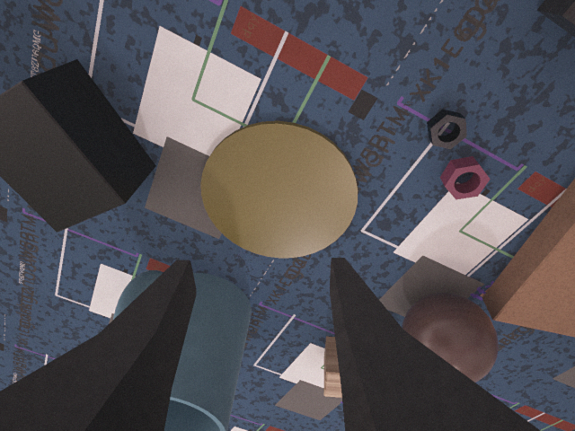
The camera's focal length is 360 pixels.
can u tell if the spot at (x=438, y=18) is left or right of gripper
For the spot at (x=438, y=18), it's right.
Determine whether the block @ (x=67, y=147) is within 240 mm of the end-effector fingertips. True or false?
true
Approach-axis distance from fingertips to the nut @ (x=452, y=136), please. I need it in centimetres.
It's 8.6 cm.
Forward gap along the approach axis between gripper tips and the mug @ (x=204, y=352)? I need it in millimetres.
About 50 mm.
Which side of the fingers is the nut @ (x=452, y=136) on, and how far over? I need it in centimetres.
About 9.1 cm right.
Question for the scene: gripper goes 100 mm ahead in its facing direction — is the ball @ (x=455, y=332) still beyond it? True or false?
false
